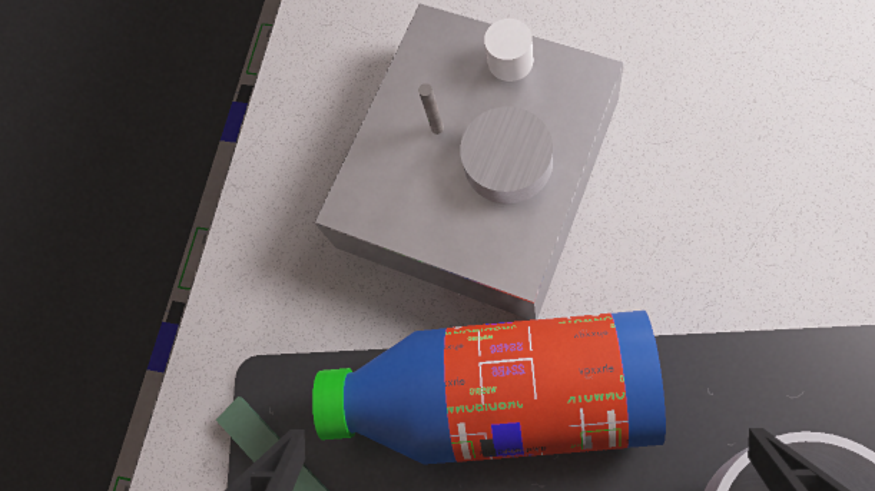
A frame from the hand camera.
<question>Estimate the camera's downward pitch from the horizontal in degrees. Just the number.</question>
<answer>71</answer>
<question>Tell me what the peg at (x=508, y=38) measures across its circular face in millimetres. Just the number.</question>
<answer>23</answer>
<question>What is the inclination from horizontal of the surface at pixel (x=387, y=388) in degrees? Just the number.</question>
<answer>29</answer>
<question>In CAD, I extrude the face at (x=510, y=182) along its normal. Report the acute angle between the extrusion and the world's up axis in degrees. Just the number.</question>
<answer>1</answer>
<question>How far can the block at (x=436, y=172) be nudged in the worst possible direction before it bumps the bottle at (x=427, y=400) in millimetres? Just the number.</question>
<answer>6</answer>
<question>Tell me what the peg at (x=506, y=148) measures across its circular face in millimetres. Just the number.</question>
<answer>42</answer>
